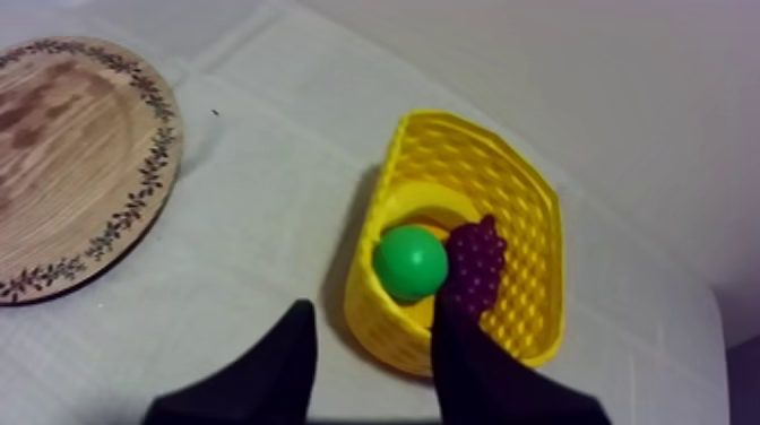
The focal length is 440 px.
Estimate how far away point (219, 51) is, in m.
0.448
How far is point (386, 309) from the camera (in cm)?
26.3
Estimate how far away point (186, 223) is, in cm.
33.6
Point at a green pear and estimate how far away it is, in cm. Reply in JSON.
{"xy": [411, 262], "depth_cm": 34.9}
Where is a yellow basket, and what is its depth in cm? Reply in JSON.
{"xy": [533, 192], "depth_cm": 41.2}
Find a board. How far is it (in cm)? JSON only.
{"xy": [69, 158], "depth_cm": 30.9}
